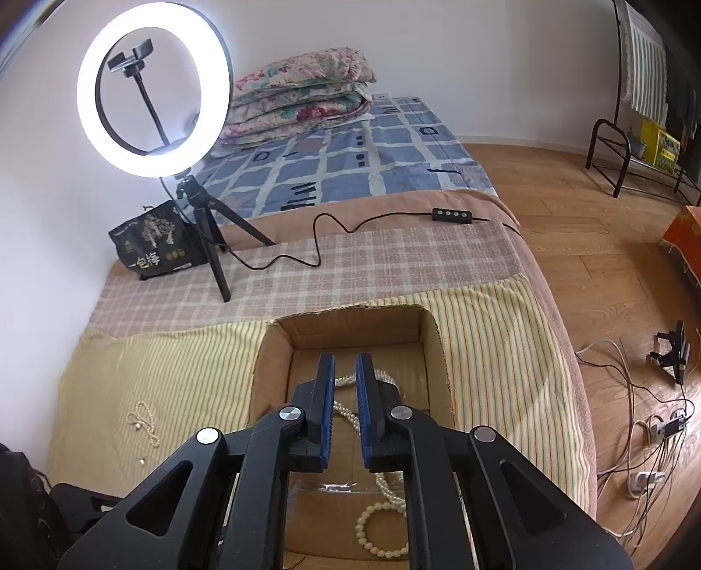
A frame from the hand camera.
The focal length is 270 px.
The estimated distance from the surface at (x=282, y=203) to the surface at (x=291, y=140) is 48.5 cm.
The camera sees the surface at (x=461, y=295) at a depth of 31.8 cm.
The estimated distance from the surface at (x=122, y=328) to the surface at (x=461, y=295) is 62.5 cm.
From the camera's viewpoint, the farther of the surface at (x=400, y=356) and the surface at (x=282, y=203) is the surface at (x=282, y=203).
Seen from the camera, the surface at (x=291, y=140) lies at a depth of 89.4 cm.
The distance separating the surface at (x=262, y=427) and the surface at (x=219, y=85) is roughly 30.1 cm.
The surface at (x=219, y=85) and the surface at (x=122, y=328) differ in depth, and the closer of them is the surface at (x=219, y=85).
